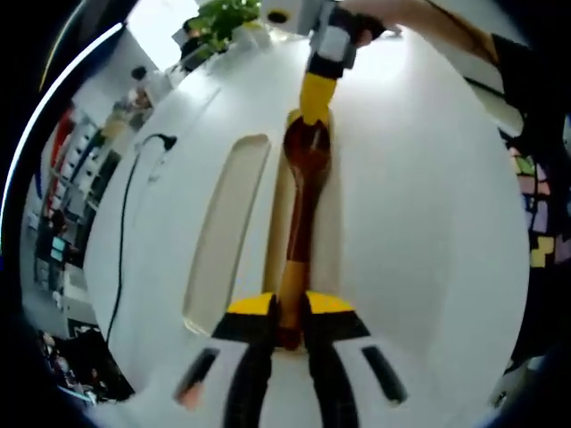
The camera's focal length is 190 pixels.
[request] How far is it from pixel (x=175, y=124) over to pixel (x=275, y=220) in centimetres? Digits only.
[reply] 44.7
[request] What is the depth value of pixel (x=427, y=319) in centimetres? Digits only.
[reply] 9.3
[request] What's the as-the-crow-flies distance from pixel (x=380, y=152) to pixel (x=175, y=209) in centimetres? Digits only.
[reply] 26.7
